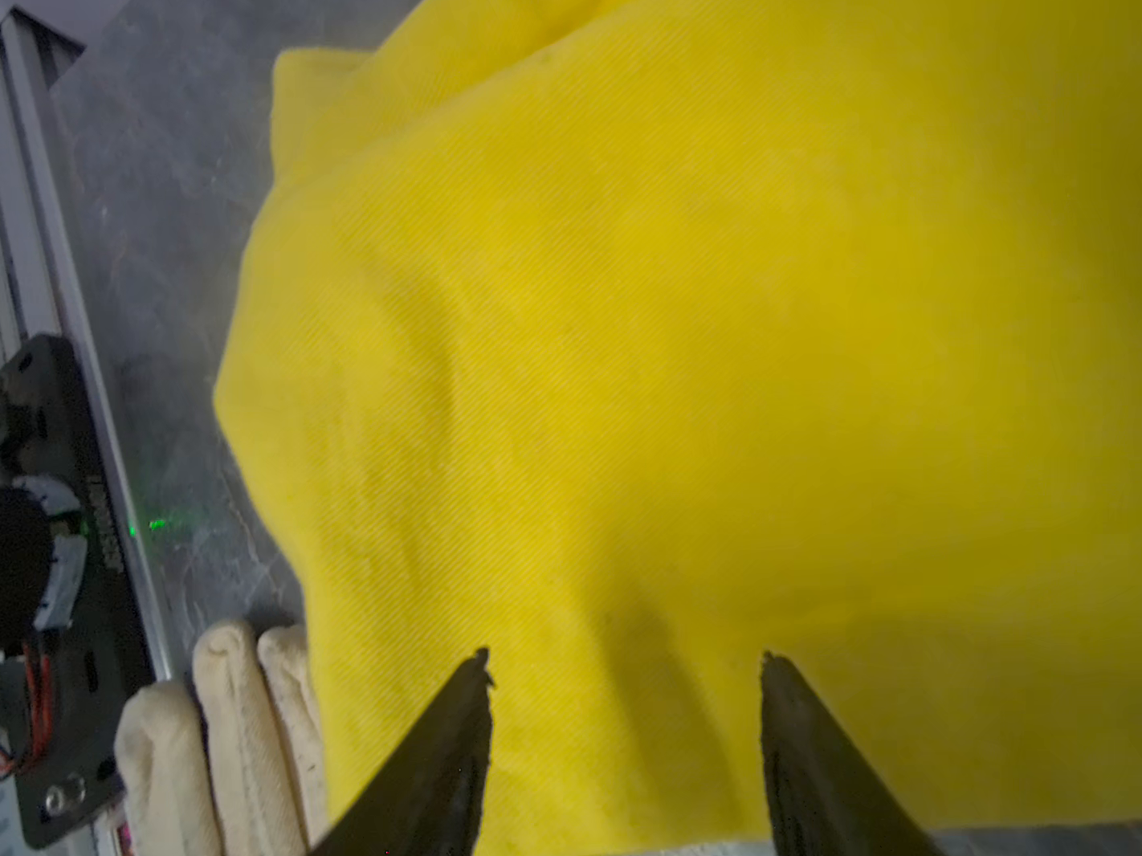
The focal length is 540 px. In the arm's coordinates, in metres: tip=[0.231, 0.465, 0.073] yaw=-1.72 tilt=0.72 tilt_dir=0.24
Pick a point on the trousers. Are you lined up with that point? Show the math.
Trousers: at (805, 316)
Spot straight below the gripper: (655, 658)
Offset right in the picture: about 0.035 m
Offset up in the picture: about 0.070 m
Picture right, in the arm's axes = (cos(yaw), sin(yaw)) = (cos(-1.72), sin(-1.72)) = (-0.149, -0.989)
Picture up, in the arm's axes = (-sin(yaw), cos(yaw)) = (0.989, -0.149)
Move = offset right * picture right + offset up * picture up = 0.035 * (-0.149, -0.989) + 0.070 * (0.989, -0.149) = (0.064, -0.045) m
New position = tip + move = (0.231, 0.465) + (0.064, -0.045) = (0.295, 0.420) m
Distance to move = sqrt(0.064^2 + (-0.045)^2) = 0.078 m
Lined up (within 0.02 m)? 0.078 >= 0.02, so no
